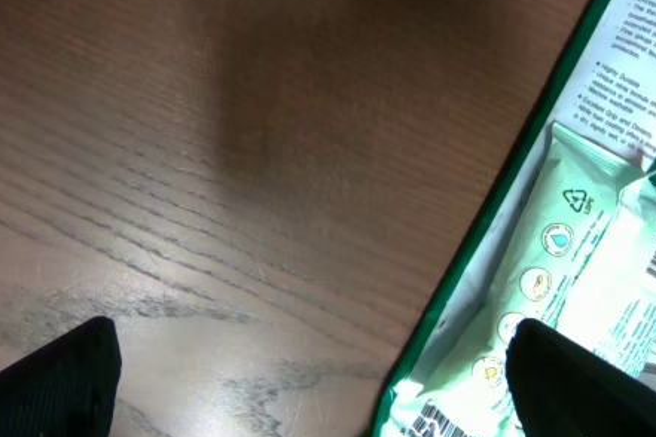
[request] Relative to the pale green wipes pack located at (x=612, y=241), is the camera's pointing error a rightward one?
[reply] No.
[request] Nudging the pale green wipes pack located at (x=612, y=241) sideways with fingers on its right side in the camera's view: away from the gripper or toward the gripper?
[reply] Toward the gripper.
